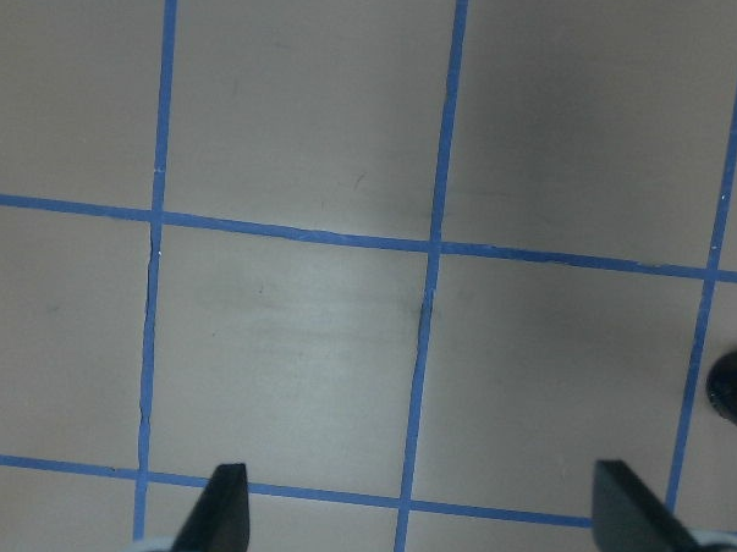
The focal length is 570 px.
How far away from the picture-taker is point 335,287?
495 mm

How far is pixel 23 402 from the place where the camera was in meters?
0.515

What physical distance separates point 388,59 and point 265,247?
0.621 ft

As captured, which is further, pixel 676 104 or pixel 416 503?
pixel 416 503

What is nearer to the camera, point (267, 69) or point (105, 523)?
point (267, 69)

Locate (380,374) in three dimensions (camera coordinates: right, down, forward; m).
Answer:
(0.011, 0.088, 0.504)

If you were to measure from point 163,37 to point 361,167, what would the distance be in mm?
197

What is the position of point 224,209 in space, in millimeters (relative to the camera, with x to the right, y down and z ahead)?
(-124, -57, 488)

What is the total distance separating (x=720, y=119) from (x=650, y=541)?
0.465 meters

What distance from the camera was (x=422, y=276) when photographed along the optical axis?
492mm

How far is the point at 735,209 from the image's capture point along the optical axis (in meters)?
0.478

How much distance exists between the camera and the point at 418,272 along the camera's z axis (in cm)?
49.1

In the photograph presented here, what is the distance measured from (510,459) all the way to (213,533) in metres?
0.442

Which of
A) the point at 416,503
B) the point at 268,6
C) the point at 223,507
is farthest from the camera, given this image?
the point at 416,503

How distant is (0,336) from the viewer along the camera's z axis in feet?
1.662

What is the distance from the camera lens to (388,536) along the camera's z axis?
1.721 ft

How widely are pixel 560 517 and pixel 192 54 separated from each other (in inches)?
20.54

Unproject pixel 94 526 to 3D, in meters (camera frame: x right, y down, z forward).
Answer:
(-0.255, 0.234, 0.530)

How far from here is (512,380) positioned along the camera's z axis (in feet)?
1.648

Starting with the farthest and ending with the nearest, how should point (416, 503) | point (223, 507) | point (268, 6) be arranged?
point (416, 503)
point (268, 6)
point (223, 507)

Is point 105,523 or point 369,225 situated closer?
point 369,225

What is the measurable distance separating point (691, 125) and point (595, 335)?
7.66 inches

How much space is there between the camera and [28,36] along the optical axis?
0.471 metres
